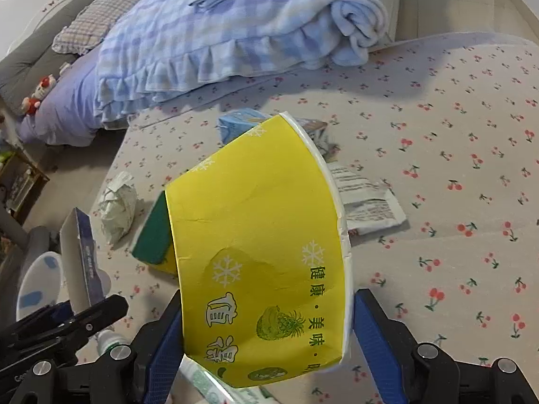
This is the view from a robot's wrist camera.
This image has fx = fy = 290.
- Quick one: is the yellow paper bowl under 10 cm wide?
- Yes.
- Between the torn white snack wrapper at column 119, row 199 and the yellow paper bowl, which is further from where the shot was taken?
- The torn white snack wrapper.
